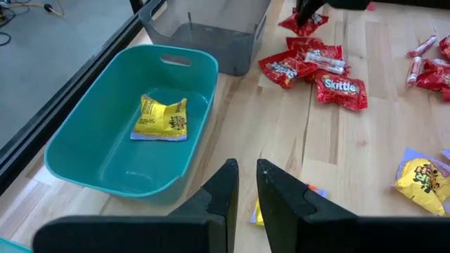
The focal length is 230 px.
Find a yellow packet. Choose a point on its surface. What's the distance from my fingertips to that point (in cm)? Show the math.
Where the fingertips would meet: pixel (248, 168), depth: about 11.0 cm
Yellow packet: pixel (162, 122), depth: about 31.3 cm
Forward = object depth - fingertip depth = 31.3 - 11.0 = 20.3 cm
Right of the fingertips: about -9.9 cm
Down from the fingertips: about -2.7 cm
Straight-line distance = sqrt(forward^2 + right^2 + down^2) = sqrt(20.3^2 + (-9.9)^2 + (-2.7)^2) = 22.7 cm
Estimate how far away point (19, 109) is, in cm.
149.2
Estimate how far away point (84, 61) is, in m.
1.74
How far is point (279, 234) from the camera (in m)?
0.07
